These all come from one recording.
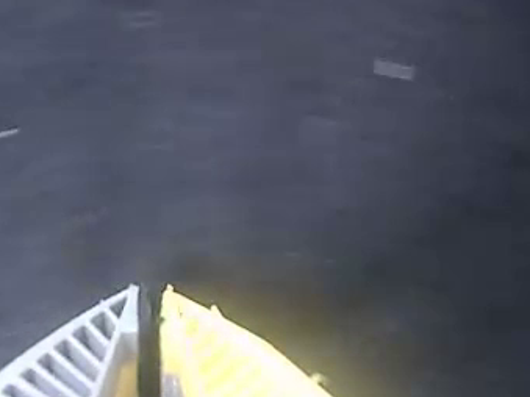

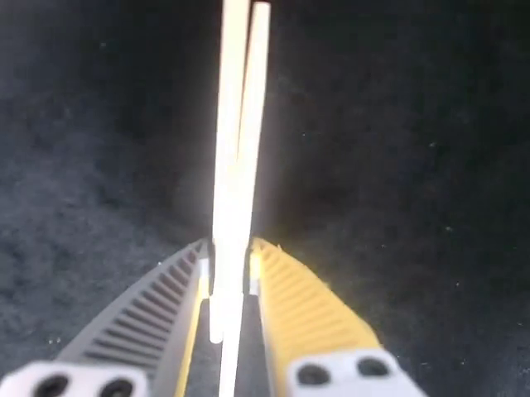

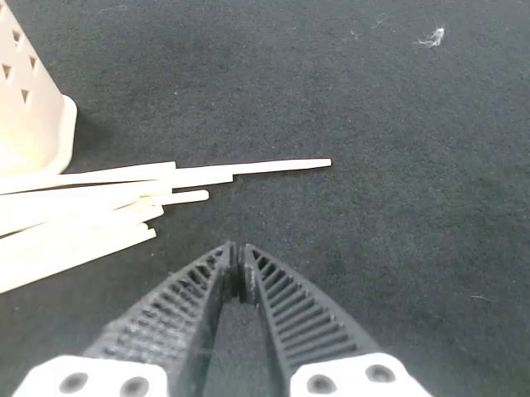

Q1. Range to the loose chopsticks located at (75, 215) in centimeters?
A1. 20

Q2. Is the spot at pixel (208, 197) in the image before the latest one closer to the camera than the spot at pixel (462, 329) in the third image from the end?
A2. yes

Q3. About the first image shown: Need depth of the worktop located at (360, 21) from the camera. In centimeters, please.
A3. 14

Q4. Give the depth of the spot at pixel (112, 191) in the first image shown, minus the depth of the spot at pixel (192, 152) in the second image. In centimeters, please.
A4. 3

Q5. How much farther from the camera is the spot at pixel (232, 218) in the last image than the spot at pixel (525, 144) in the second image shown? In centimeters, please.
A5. 9

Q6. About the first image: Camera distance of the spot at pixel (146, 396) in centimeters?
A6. 13

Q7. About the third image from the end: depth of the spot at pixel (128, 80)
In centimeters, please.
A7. 14

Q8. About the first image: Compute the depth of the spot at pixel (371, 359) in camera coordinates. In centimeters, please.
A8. 14

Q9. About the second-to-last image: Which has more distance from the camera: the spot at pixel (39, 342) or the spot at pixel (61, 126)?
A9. spot at pixel (39, 342)

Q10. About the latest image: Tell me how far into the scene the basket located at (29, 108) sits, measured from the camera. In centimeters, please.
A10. 19

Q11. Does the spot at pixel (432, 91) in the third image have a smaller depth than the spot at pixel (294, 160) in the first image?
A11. no

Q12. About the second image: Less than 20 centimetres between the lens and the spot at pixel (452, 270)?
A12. yes

